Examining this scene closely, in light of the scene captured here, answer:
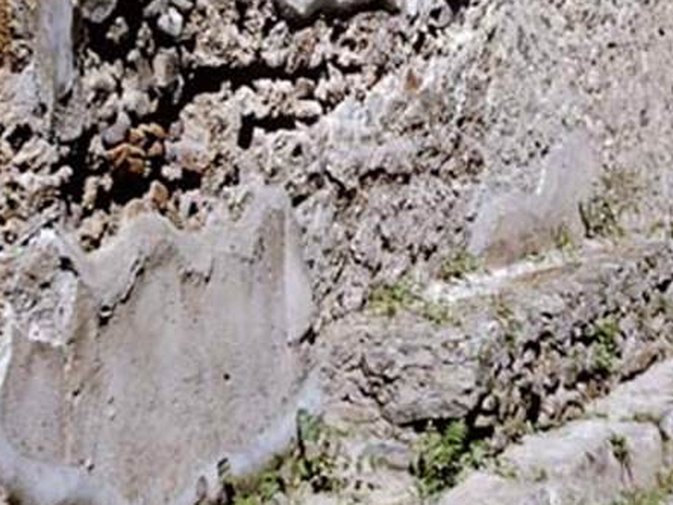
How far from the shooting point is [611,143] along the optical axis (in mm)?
8045

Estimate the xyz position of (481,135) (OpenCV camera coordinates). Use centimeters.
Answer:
(55, -44, 682)

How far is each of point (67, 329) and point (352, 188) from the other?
5.52ft

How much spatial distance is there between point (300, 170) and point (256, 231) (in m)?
0.37

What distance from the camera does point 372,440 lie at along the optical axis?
5.57 metres

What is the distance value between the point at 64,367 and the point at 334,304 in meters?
1.53

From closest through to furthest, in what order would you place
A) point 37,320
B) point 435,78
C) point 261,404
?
1. point 37,320
2. point 261,404
3. point 435,78

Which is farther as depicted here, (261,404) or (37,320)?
(261,404)

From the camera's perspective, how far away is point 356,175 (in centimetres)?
593

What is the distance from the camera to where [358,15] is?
5.97m

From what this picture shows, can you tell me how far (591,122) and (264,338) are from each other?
2.94 m

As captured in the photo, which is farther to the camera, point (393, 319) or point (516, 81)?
point (516, 81)

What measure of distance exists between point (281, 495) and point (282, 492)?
32mm

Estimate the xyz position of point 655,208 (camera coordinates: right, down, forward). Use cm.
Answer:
(150, -21, 846)

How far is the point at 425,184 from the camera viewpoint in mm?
6385

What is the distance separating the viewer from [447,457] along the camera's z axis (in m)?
5.46

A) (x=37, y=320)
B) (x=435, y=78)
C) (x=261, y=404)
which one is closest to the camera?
(x=37, y=320)

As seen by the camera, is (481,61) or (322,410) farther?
(481,61)

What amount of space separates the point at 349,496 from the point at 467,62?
2042mm

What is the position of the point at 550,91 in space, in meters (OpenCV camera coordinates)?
(0.88, -0.66, 7.40)

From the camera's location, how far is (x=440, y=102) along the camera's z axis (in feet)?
21.4

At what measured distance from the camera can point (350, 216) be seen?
19.3ft

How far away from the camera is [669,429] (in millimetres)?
6522
